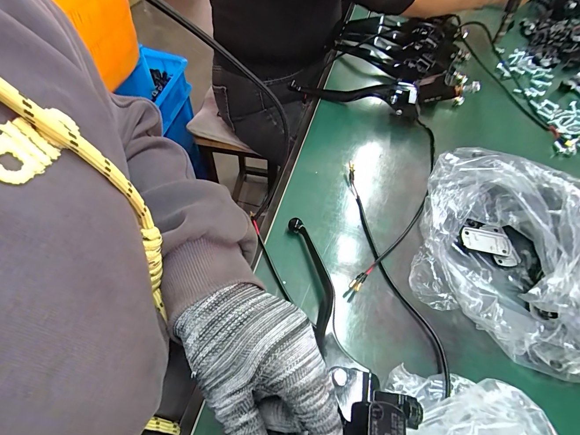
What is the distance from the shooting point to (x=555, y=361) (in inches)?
10.34

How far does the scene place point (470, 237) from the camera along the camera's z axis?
1.106ft

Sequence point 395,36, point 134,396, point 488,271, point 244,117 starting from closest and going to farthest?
1. point 134,396
2. point 488,271
3. point 395,36
4. point 244,117

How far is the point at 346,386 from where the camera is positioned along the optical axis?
0.23 m

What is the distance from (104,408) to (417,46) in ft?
1.90

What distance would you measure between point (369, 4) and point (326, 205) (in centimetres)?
29.2

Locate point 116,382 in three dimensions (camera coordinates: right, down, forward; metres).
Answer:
(-0.080, 0.076, 0.141)

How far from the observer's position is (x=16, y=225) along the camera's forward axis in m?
0.12

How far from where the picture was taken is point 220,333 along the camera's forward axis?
0.632ft

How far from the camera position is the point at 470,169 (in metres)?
0.33

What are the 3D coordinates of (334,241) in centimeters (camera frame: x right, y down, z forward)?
(4.9, 2.6, 33.4)

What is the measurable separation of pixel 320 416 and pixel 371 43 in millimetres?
556

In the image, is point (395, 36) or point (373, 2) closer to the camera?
point (373, 2)

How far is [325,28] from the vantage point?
0.59m

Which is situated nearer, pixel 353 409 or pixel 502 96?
pixel 353 409

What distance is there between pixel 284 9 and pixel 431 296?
589mm

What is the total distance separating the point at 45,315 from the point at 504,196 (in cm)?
39.4

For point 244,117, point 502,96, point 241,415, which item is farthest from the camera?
point 244,117

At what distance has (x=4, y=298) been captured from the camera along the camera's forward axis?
116 mm

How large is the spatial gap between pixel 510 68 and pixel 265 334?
0.60 metres

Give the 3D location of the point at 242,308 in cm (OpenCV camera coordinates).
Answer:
(-3.2, 6.1, 20.4)

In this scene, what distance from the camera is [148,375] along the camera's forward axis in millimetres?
159

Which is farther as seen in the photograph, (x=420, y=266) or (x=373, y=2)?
(x=373, y=2)
